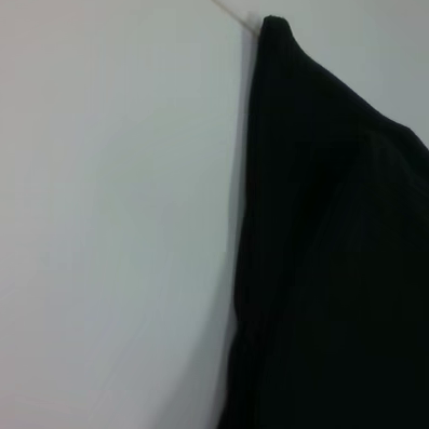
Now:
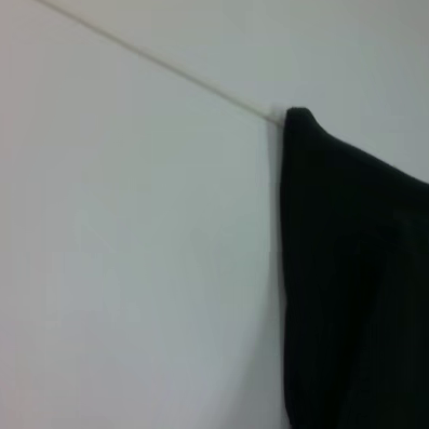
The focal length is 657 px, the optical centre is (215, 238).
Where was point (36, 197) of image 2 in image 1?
out of view
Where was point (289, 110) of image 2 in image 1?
[266, 18]
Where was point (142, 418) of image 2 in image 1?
[85, 293]
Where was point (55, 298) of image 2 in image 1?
[7, 159]
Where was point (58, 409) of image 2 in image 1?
[1, 269]
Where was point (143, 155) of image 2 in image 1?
[112, 32]
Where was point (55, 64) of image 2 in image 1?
out of view
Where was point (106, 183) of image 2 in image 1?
[71, 52]
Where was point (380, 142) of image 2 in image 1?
[349, 71]
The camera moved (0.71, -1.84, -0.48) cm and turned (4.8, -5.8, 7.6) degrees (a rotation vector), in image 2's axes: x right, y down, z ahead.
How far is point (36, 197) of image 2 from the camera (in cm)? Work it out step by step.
Same point in image 1: out of view, so can't triangulate
Depth by eye ≈ 22.0 cm
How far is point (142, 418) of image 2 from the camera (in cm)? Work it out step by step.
Same point in image 1: (85, 293)
Lens distortion: small
Without the rotation = (85, 293) rotated by (-4.8, 5.8, -7.6) degrees = (164, 360)
Shift in y = 360 - 418 = -58 px
Pixels from centre = 360 - 238 = 122 px
Depth = (focal length × move down - pixels from centre × move ahead) / shift = (657 × (-1.84) - 122 × (-0.48)) / (-58) = (-1208.88 - (-58.56)) / (-58) = -1150.32 / (-58) = 19.8 cm
